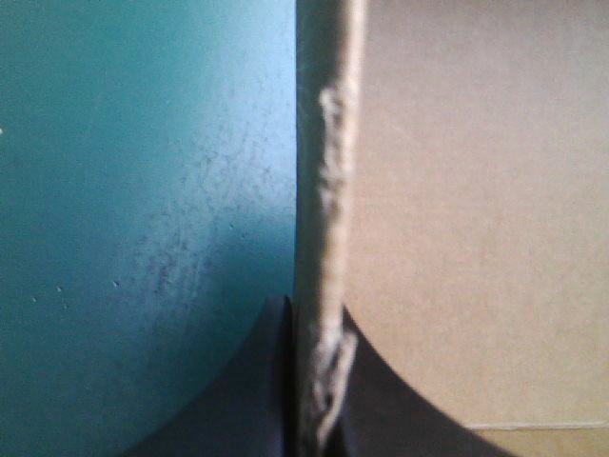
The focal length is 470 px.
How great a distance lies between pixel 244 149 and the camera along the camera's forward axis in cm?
32.3

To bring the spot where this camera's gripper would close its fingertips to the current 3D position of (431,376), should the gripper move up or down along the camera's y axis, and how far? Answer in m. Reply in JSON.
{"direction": "down", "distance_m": 0.030}

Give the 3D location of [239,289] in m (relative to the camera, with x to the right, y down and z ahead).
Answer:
(-0.039, 0.054, 0.300)

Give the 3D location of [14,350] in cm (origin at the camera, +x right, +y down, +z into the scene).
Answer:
(-15.8, 8.1, 26.3)

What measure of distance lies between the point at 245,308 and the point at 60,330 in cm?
10.6

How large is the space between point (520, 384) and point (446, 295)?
4.5cm

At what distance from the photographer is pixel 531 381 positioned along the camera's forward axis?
0.174 metres

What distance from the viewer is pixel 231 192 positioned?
12.37 inches

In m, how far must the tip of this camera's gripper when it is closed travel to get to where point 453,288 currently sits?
0.070

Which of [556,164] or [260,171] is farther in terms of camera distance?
[260,171]

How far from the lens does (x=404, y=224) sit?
0.536 feet

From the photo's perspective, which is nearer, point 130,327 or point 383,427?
point 383,427

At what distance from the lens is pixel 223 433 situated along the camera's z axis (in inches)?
2.48

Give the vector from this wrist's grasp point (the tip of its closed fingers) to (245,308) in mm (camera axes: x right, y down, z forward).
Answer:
(-37, 34, 178)

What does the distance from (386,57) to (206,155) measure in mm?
185

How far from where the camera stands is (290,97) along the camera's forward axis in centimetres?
34.1

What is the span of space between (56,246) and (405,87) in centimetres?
22.7

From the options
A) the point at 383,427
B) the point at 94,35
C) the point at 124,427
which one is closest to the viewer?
the point at 383,427

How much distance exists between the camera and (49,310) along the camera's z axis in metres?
0.272

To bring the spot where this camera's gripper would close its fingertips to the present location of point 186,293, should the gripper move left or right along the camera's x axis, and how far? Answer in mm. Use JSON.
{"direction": "left", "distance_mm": 72}

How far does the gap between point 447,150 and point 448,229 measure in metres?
0.027

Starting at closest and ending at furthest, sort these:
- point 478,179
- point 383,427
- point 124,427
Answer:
1. point 383,427
2. point 478,179
3. point 124,427

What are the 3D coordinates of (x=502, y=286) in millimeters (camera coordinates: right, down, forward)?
(72, 29, 168)

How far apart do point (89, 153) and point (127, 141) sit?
2.4cm

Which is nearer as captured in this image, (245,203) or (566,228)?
(566,228)

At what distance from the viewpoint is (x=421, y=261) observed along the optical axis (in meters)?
0.165

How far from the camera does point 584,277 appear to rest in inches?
6.71
